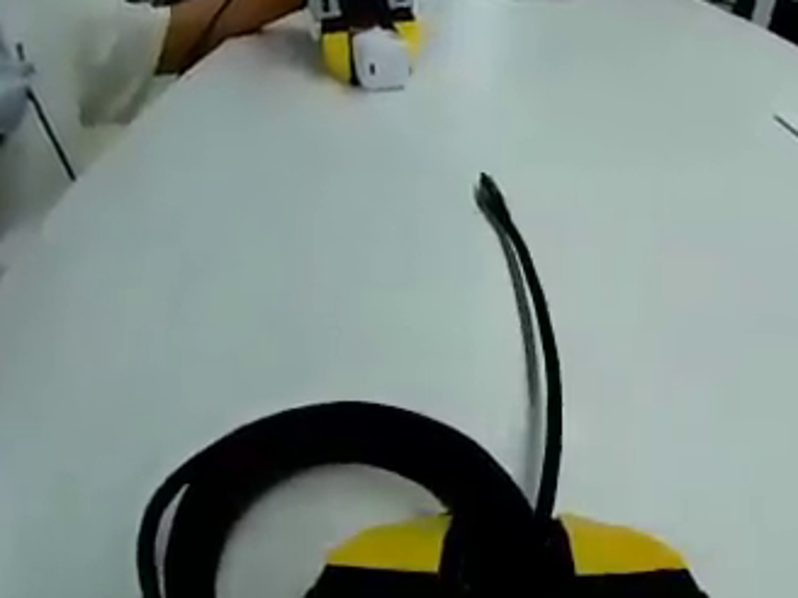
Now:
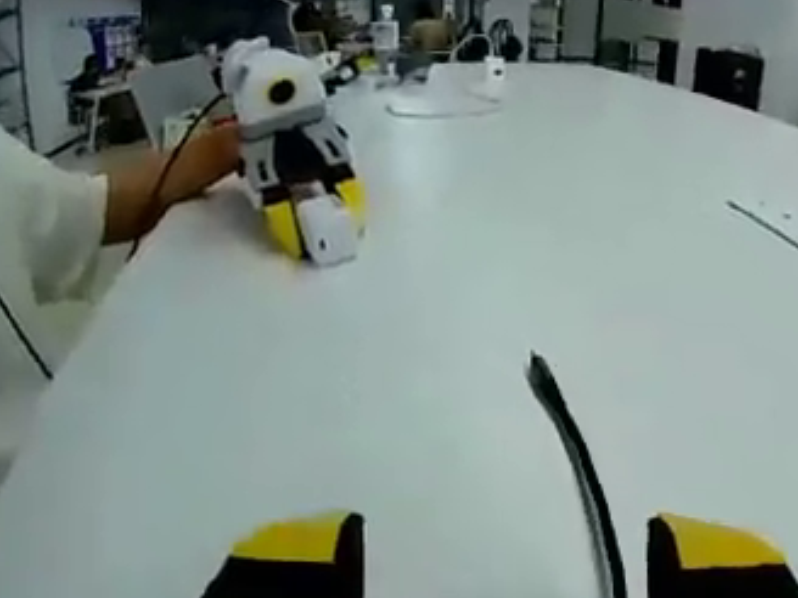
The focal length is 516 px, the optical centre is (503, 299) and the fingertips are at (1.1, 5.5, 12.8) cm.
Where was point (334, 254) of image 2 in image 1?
[383, 80]
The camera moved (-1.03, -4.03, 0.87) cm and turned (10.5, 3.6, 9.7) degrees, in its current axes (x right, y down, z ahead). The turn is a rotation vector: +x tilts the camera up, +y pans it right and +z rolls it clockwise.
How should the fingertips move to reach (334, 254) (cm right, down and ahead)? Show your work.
Same point in image 1: (383, 80)
Lens distortion: too large to triangulate
Depth by eye ≈ 34.7 cm
Right of the camera ≈ -11.9 cm
Down from the camera ≈ -3.2 cm
Offset = (right, down, depth) - fingertips = (-11.9, -3.2, 34.7) - (1.1, 5.5, 12.8) = (-13.0, -8.7, 21.9) cm
Would closing now pinch that exact spot? no
